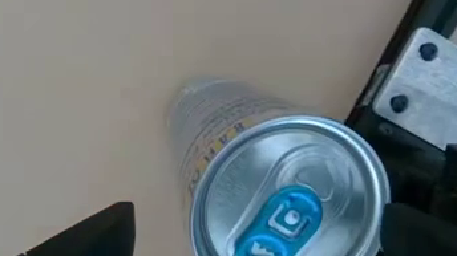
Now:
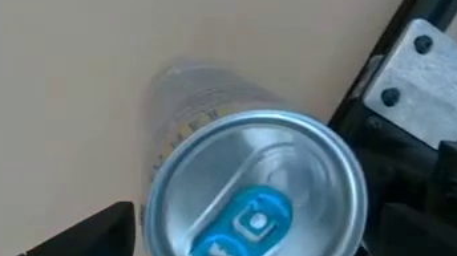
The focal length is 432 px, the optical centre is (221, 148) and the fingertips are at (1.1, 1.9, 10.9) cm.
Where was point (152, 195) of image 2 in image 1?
[196, 204]
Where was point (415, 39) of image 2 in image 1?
[420, 47]
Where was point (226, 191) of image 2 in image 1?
[261, 193]
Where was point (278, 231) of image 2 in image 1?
[311, 225]
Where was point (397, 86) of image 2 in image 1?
[405, 93]
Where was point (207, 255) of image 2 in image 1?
[250, 254]
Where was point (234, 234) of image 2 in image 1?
[272, 232]
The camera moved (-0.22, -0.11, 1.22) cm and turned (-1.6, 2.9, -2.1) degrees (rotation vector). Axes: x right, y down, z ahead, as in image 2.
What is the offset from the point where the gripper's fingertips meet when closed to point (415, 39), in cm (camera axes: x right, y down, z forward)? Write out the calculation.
Same point in image 1: (420, 47)
Lens distortion: small
With the camera's turn undone = (420, 47) rotated by (1.6, -2.9, 2.1) degrees = (399, 43)
Disparity in x = 399 - 415 = -16 px
Pixels from centre = 399 - 221 = 178 px
Depth = (focal length · move right - pixels from centre · move ahead) / disparity = (432 · (-0.22) - 178 · 1.22) / (-16) = (-95.04 - 217.16) / (-16) = -312.2 / (-16) = 19.5 cm
Right of the camera = (x - centre x) · depth / focal length = (415 - 221) · 19.5 / 432 = 8.8 cm
Down from the camera = (y - centre y) · depth / focal length = (39 - 148) · 19.5 / 432 = -4.9 cm
Offset = (right, down, depth) - fingertips = (8.8, -4.9, 19.5) - (1.1, 1.9, 10.9) = (7.7, -6.8, 8.6) cm
Between the fingers? no
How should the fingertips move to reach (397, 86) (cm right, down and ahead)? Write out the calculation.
Same point in image 1: (405, 93)
Lens distortion: small
With the camera's turn undone = (405, 93) rotated by (1.6, -2.9, 2.1) degrees = (382, 88)
Disparity in x = 382 - 397 = -15 px
Pixels from centre = 382 - 221 = 161 px
Depth = (focal length · move right - pixels from centre · move ahead) / disparity = (432 · (-0.22) - 161 · 1.22) / (-15) = (-95.04 - 196.42) / (-15) = -291.46 / (-15) = 19.4 cm
Right of the camera = (x - centre x) · depth / focal length = (397 - 221) · 19.4 / 432 = 7.9 cm
Down from the camera = (y - centre y) · depth / focal length = (86 - 148) · 19.4 / 432 = -2.8 cm
Offset = (right, down, depth) - fingertips = (7.9, -2.8, 19.4) - (1.1, 1.9, 10.9) = (6.8, -4.7, 8.5) cm
Between the fingers? no
